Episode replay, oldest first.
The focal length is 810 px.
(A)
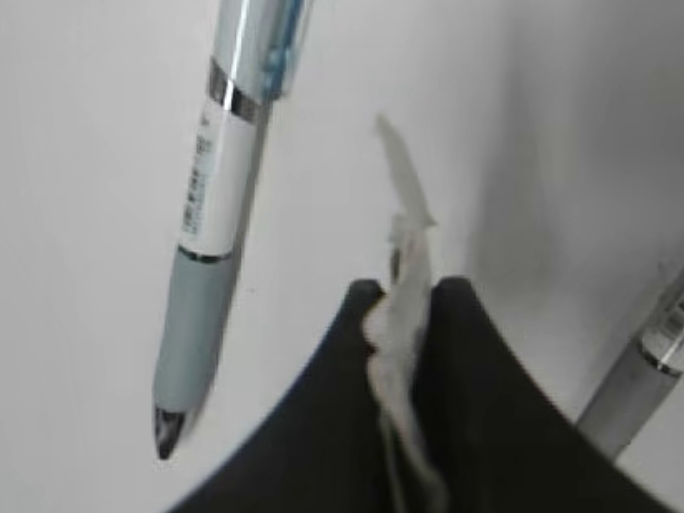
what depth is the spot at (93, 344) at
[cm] 20.0cm
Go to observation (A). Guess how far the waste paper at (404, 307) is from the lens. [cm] 10.8cm
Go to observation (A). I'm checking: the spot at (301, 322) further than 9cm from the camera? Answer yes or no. yes
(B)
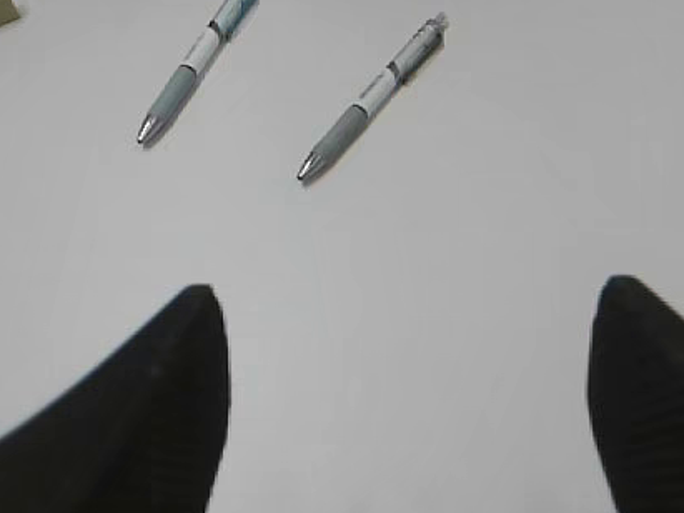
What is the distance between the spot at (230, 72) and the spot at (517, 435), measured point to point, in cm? 25.9cm
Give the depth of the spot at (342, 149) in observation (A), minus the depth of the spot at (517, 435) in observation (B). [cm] -17.6cm
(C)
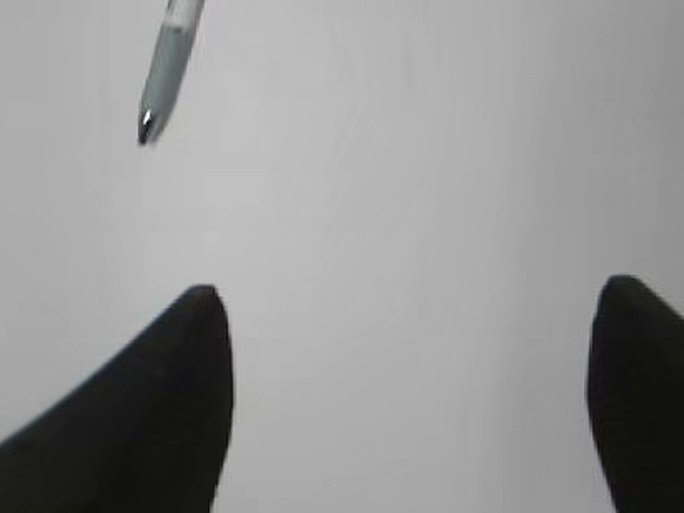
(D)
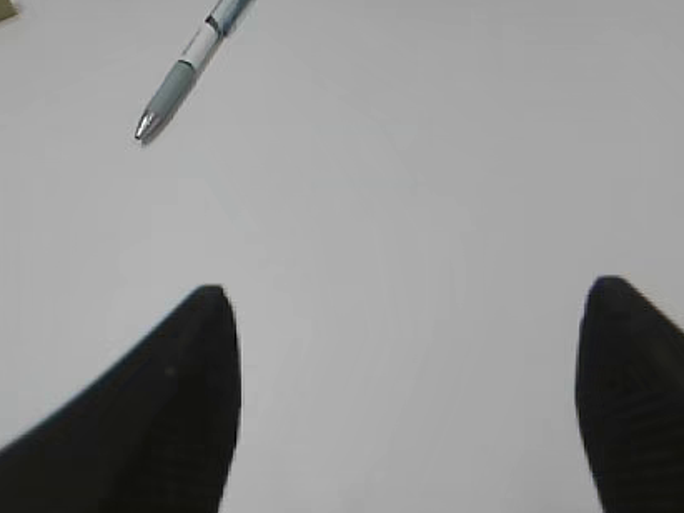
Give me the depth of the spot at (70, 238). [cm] 41.0cm
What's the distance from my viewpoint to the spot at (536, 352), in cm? 36.0cm
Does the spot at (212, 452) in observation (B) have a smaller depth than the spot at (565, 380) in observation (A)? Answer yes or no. yes
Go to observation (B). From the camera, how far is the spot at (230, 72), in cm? 47.2cm
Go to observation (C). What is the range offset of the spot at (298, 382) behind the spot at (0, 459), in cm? 30.0cm
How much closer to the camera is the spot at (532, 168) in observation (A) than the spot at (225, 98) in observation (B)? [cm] 29.1cm
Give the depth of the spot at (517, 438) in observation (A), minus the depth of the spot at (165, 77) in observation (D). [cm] -37.3cm
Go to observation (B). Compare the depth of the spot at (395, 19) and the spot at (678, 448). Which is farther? the spot at (395, 19)
